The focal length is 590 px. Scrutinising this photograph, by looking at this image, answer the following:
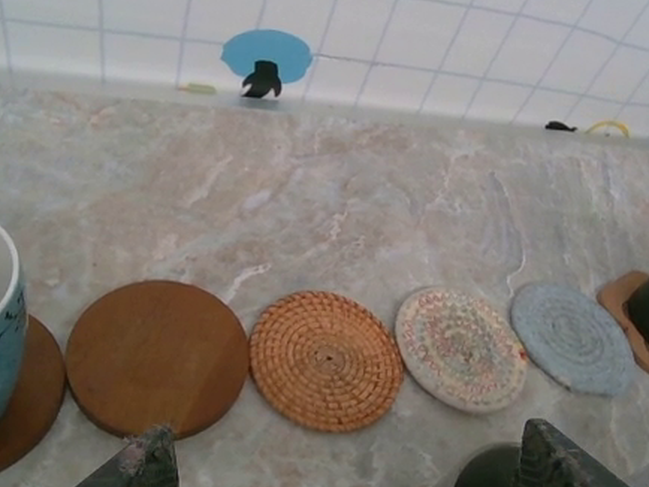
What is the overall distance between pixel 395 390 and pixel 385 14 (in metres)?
0.375

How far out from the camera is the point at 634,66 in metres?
0.695

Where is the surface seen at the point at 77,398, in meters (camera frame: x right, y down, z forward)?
(-0.139, 0.087, 0.331)

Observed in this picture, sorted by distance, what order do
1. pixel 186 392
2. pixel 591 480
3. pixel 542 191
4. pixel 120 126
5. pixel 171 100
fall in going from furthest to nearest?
pixel 542 191
pixel 171 100
pixel 120 126
pixel 186 392
pixel 591 480

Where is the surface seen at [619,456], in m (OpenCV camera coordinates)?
(0.213, 0.153, 0.412)

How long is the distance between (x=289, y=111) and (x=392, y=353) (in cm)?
30.3

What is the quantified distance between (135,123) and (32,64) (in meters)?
0.124

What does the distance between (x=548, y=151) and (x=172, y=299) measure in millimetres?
474

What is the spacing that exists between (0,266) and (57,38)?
33.7 cm

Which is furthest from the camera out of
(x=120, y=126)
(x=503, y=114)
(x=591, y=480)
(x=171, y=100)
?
(x=503, y=114)

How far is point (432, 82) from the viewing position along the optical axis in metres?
0.656

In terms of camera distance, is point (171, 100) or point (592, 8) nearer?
point (171, 100)

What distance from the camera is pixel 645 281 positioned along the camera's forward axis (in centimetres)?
54.3

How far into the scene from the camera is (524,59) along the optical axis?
2.153 feet

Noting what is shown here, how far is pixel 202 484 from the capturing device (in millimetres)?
326

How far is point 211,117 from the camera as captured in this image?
0.545 metres

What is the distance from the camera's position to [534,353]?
0.447 m

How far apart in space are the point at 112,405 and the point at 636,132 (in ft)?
2.460

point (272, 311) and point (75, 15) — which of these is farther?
point (75, 15)

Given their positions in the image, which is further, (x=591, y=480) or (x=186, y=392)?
(x=186, y=392)

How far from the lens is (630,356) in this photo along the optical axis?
0.472 m

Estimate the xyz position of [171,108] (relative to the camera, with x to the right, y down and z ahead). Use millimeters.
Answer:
(-140, -123, 540)

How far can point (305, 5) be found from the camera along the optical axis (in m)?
0.555
